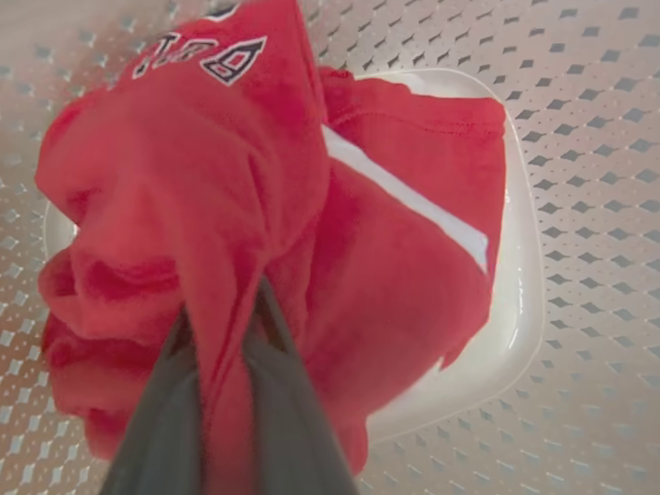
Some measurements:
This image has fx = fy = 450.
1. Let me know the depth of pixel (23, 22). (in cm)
Around 10.9 centimetres.
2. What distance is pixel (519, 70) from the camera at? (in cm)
It's roughly 23.1 centimetres from the lens.
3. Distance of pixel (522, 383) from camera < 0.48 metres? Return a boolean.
true
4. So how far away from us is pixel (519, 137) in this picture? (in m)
Roughly 0.272 metres.
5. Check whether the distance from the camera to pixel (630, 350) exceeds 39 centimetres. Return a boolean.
false
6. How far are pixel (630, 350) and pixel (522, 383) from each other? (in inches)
Looks like 2.5 inches.
